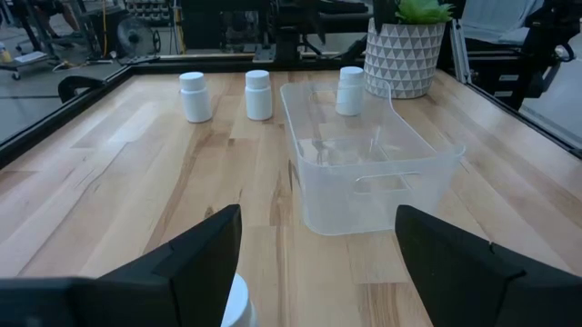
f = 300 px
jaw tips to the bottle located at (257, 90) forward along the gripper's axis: 38.9 centimeters
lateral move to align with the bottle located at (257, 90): left by 6.9 centimeters
